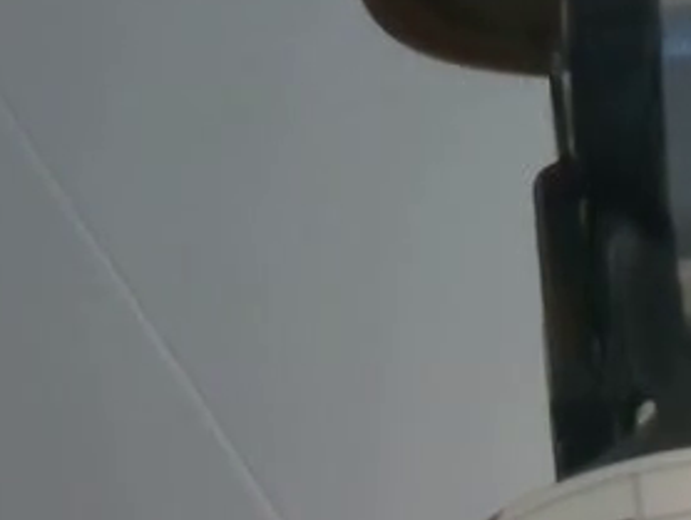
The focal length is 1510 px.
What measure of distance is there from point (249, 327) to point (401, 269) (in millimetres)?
130

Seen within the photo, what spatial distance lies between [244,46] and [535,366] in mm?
310

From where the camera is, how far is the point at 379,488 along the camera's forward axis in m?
1.157

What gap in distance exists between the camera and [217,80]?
1073 mm

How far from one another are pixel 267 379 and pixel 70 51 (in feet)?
0.923

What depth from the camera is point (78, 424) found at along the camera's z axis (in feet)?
3.967

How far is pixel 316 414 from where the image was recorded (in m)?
1.145

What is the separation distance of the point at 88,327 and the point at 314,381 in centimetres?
18.3

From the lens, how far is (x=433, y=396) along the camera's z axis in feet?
3.661

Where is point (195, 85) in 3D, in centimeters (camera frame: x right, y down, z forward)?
(-10.7, -12.4, 108.0)

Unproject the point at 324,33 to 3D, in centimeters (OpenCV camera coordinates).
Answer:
(-1.5, -15.6, 104.0)

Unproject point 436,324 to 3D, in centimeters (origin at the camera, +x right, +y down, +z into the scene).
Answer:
(6.6, 4.7, 109.4)

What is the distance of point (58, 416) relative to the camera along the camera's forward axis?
121.1 cm

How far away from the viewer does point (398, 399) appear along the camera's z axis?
1.123 meters

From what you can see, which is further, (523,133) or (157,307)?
(157,307)

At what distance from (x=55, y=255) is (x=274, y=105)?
220 millimetres

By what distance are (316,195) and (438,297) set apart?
114mm

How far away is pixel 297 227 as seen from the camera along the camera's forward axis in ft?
3.590

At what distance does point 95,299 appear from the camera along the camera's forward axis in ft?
3.821
